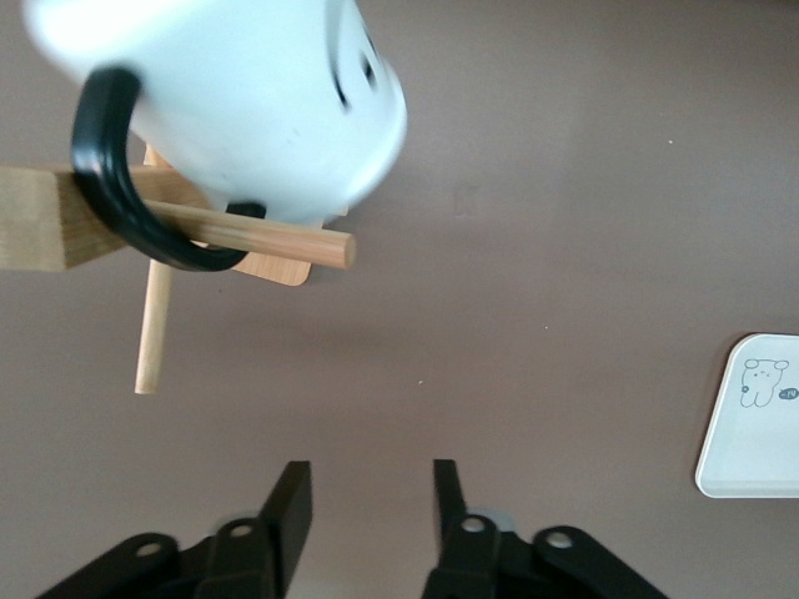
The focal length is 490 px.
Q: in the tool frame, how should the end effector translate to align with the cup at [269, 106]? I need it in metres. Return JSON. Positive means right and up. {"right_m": -0.027, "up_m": 0.120}
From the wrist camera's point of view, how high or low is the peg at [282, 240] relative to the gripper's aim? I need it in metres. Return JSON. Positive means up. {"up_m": 0.083}
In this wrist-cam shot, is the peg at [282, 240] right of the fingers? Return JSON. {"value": false}
